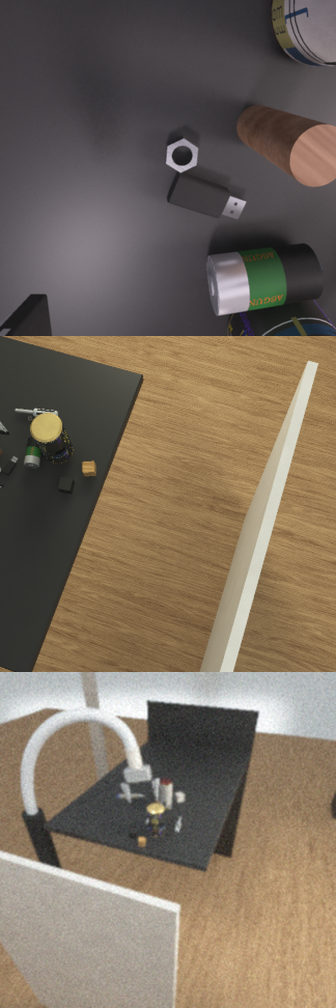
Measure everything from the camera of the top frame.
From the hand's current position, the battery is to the right.
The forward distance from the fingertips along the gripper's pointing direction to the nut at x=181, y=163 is 6.9 centimeters.
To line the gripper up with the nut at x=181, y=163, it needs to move 1.4 centimeters to the left.
